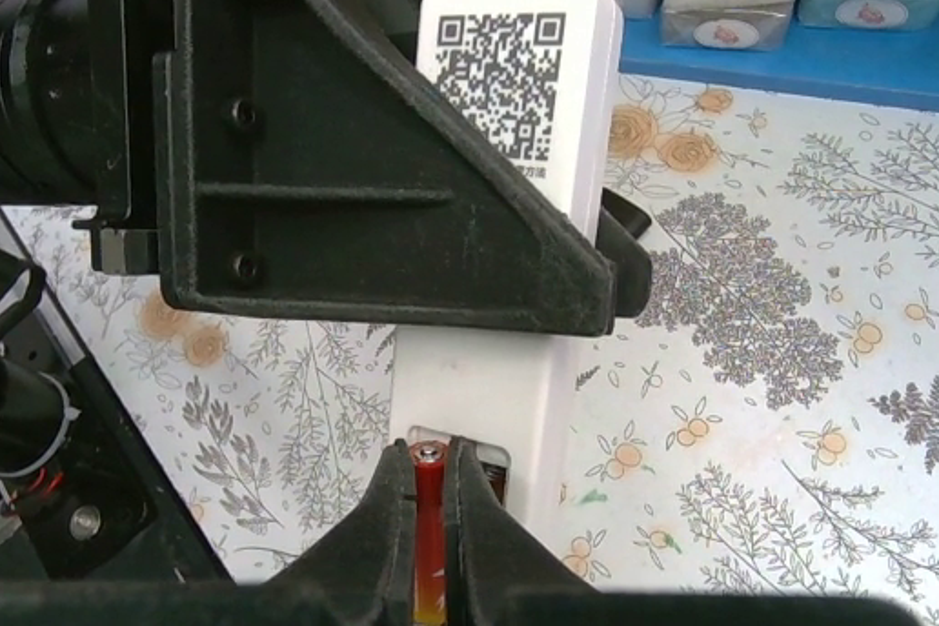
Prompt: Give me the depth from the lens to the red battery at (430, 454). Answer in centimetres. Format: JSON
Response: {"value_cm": 13.7}

